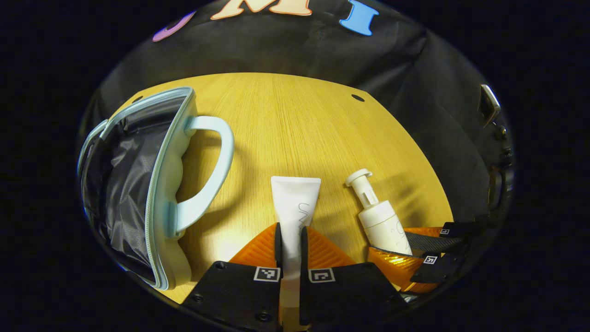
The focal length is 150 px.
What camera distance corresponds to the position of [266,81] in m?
0.394

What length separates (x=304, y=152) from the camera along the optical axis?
0.750 ft

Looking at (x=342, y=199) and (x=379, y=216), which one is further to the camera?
(x=342, y=199)

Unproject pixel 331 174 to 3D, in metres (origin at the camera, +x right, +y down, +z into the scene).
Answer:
(0.055, 0.012, 0.214)

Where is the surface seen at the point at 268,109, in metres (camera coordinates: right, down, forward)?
(-0.055, -0.142, 0.287)

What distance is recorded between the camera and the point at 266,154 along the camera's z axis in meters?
0.211

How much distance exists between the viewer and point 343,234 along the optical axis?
16.1 cm

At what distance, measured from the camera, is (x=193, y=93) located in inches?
5.93

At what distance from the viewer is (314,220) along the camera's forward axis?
16.7 centimetres

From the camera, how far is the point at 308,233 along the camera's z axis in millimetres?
121

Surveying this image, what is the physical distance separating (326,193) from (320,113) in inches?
8.76

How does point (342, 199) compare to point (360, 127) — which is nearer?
point (342, 199)

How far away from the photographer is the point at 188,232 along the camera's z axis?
0.393ft

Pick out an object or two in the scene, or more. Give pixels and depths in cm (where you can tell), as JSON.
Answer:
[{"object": "suitcase", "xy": [151, 184]}, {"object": "wooden table", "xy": [295, 124], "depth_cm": 26.9}, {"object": "white pump bottle", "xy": [380, 219], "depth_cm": 14.7}, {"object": "white squeeze tube", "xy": [295, 207], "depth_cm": 14.5}]

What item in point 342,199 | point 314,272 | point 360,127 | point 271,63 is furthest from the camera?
point 271,63

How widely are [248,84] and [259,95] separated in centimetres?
10.2

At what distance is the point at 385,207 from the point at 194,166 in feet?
0.845

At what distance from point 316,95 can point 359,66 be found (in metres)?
0.334
